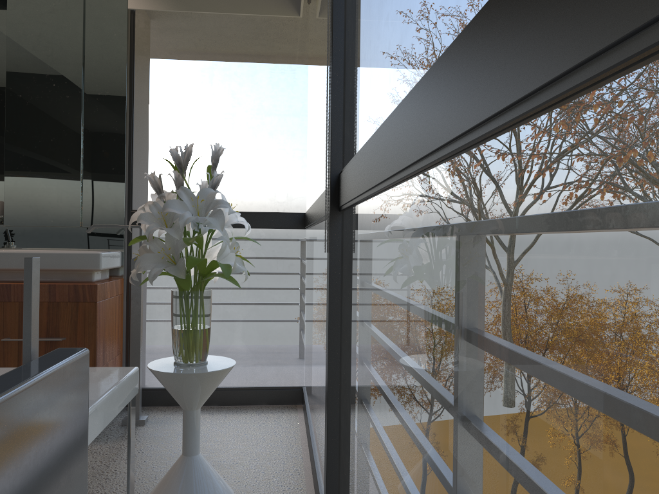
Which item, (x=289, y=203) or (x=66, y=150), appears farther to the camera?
(x=289, y=203)

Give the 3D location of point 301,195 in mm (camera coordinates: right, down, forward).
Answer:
(-286, -464, 5823)

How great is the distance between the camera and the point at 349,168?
1156 mm

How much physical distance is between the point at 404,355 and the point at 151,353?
609 cm

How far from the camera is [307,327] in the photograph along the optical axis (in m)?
4.42

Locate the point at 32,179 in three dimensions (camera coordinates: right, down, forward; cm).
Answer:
(-159, -33, 305)

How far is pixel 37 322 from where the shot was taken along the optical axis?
995 millimetres

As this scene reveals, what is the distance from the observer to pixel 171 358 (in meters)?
2.11

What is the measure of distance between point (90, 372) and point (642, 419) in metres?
2.58

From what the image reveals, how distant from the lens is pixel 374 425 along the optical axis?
2433mm

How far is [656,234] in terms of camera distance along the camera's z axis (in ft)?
4.99

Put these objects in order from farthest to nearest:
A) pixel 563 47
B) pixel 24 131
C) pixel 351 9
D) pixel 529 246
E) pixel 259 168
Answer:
pixel 529 246, pixel 259 168, pixel 24 131, pixel 351 9, pixel 563 47

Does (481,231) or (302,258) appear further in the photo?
(302,258)

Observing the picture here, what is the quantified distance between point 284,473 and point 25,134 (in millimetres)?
2221

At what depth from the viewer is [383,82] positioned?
1679mm

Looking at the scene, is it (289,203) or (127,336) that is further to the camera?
(289,203)

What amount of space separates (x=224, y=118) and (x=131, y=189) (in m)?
2.49

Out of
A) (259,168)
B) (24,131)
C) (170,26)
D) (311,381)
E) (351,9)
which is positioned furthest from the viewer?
(170,26)

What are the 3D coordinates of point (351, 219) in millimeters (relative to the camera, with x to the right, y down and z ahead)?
(104, -105, 2678)

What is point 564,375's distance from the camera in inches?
112

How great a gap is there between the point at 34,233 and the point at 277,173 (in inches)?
114

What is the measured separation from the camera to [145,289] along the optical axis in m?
7.40

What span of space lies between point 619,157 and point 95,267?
624cm
